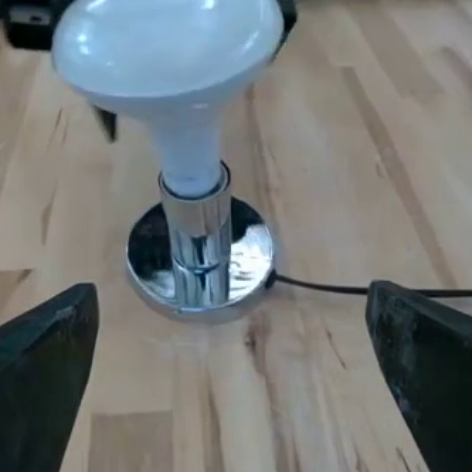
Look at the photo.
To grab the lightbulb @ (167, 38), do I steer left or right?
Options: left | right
left
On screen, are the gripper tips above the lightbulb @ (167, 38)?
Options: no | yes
no
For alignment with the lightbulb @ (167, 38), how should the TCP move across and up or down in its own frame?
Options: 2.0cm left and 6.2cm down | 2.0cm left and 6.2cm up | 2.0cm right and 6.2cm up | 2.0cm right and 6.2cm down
2.0cm left and 6.2cm up
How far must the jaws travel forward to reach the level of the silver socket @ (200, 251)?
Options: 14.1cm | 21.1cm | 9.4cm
14.1cm
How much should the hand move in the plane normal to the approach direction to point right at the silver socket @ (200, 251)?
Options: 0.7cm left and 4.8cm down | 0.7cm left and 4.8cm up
0.7cm left and 4.8cm down
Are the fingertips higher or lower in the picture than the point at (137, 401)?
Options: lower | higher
higher
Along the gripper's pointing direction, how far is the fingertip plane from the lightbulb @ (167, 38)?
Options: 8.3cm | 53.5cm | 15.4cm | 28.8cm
8.3cm
